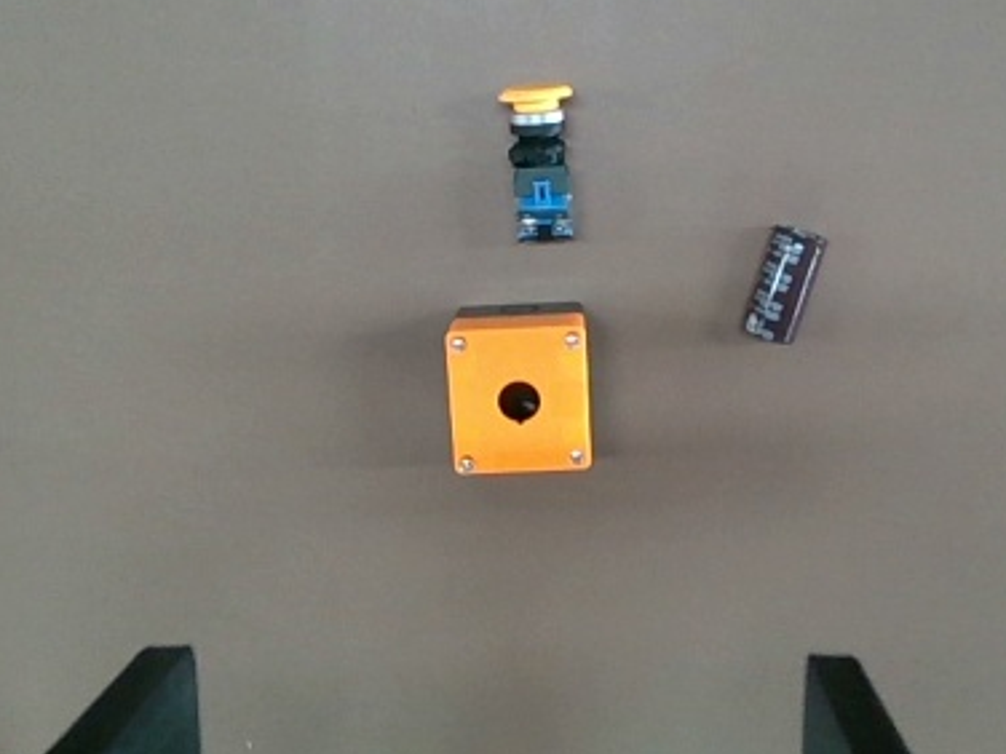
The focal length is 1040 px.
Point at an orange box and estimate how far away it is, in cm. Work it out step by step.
Position in the image: (515, 354)
Endpoints: (450, 392), (586, 386)
Size in pixels = √((586 − 450)² + (392 − 386)²) = 136 px
Real size ≈ 7.0 cm
Depth = focal length × real size ÷ size in pixels = 1040 × 7.0 ÷ 136 = 53.5 cm
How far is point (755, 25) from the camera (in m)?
0.555
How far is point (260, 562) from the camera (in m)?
0.619
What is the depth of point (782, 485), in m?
0.614
